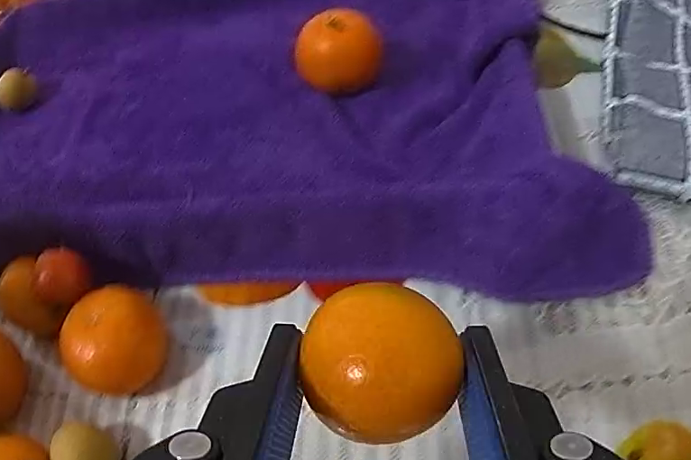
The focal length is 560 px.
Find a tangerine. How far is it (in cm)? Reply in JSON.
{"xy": [381, 358], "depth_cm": 9.9}
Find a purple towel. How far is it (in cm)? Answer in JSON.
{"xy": [176, 151], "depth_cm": 25.5}
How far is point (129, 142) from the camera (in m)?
0.263
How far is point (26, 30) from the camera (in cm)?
32.3
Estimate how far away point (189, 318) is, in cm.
20.2
